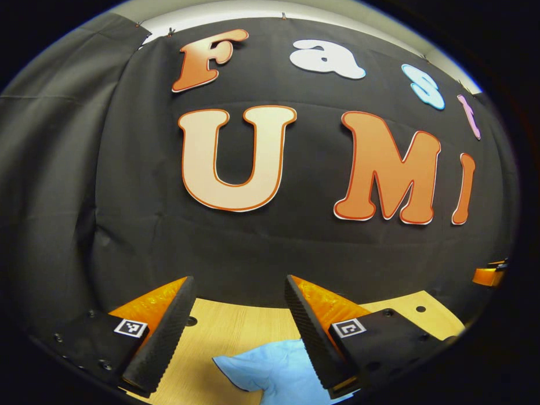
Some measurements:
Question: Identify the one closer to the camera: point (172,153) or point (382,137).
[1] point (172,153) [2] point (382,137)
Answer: [2] point (382,137)

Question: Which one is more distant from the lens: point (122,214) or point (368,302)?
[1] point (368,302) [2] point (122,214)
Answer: [1] point (368,302)

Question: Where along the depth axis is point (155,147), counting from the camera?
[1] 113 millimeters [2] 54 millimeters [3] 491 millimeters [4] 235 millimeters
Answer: [3] 491 millimeters

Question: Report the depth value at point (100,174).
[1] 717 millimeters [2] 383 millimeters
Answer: [2] 383 millimeters

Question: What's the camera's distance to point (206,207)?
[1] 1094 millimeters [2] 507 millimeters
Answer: [2] 507 millimeters

